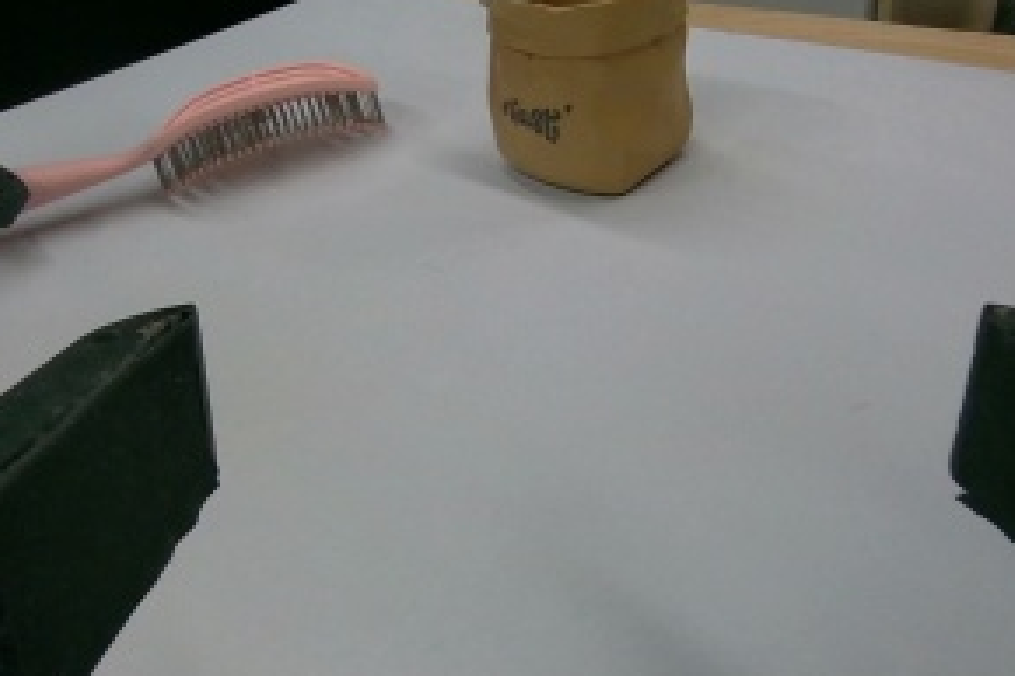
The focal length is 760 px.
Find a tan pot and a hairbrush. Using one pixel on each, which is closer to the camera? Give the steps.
Tan pot: at (589, 82), depth ≈ 27.7 cm
Hairbrush: at (299, 99), depth ≈ 39.7 cm
Comparison: 27.7 < 39.7
Closer: tan pot
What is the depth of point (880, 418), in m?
0.191
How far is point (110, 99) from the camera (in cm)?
52.8
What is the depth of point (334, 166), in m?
0.374
